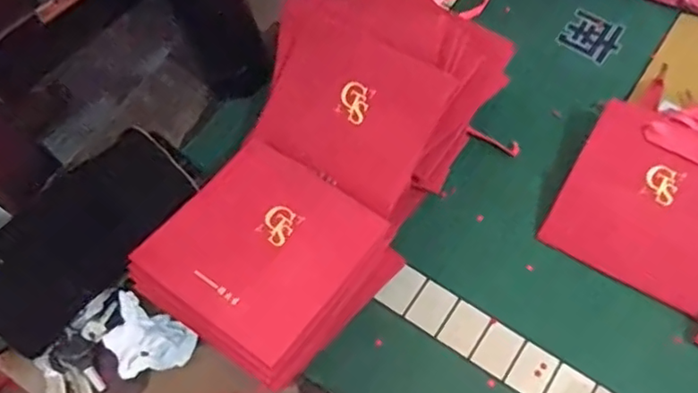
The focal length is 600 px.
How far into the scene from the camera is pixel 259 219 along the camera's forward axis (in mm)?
463

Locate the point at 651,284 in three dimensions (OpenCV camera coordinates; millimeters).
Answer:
(246, 71, 473)

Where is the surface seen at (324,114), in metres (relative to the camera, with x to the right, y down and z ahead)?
(-0.019, -0.066, 0.488)

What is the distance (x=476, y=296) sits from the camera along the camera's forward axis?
49.0 centimetres

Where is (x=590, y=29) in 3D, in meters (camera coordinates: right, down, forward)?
(0.244, -0.169, 0.598)

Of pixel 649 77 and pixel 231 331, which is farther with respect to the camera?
pixel 649 77

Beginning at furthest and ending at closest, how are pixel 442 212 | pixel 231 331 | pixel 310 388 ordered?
pixel 442 212, pixel 310 388, pixel 231 331

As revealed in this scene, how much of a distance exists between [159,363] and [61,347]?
0.08 meters

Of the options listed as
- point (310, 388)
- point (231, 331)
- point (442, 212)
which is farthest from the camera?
point (442, 212)

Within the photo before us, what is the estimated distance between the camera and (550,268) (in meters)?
0.49

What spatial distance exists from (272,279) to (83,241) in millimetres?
222

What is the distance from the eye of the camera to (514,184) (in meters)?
0.53

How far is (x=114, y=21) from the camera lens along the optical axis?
0.52 metres

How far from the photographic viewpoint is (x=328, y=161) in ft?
1.57

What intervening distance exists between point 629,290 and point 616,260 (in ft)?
0.09

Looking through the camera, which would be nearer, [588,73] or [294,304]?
[294,304]

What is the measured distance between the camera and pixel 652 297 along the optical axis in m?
0.47

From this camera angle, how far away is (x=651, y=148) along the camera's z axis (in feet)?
1.63

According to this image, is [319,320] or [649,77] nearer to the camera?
[319,320]

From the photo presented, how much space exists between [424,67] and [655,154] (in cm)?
21.0

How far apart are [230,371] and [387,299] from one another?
0.14 metres

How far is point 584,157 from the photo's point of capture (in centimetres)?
50.6

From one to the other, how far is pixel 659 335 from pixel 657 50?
28.7cm
